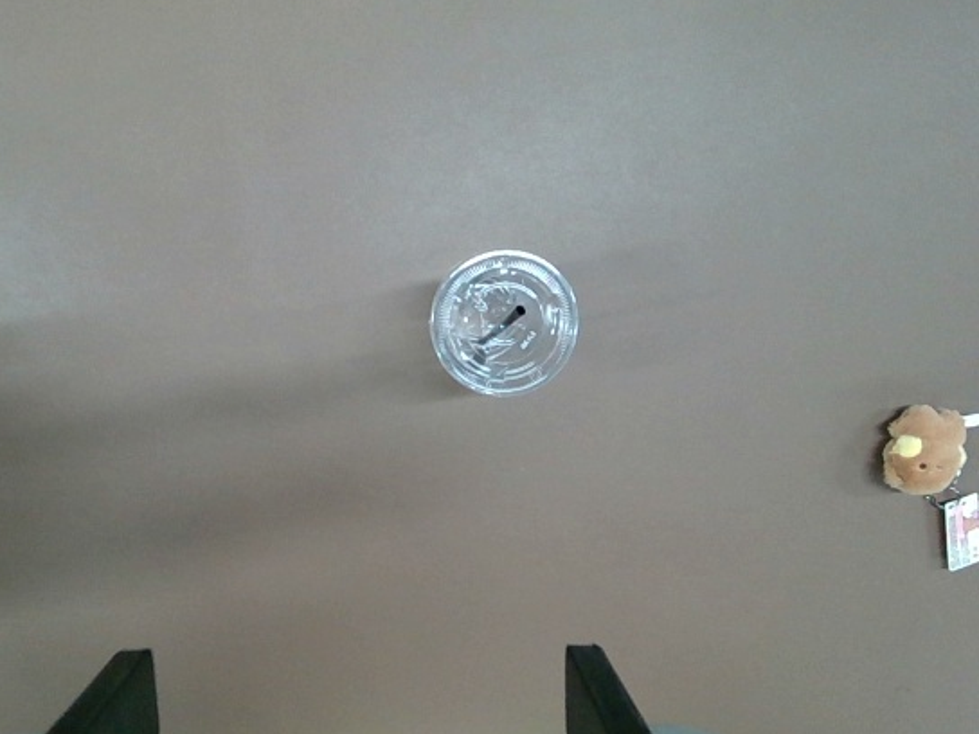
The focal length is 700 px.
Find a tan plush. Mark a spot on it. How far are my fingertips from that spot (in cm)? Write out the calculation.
Where the fingertips would meet: pixel (361, 659), depth ≈ 16.4 cm
Tan plush: pixel (925, 456), depth ≈ 60.2 cm
Ahead = object depth − fingertip depth = 60.2 − 16.4 = 43.8 cm
Right of the fingertips ≈ 46.3 cm
Down from the fingertips ≈ -1.6 cm
Total distance = √(ahead² + right² + down²) = √(43.8² + 46.3² + (-1.6)²) = 63.8 cm
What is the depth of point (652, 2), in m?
0.549
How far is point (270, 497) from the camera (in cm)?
63.8
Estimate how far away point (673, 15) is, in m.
0.551
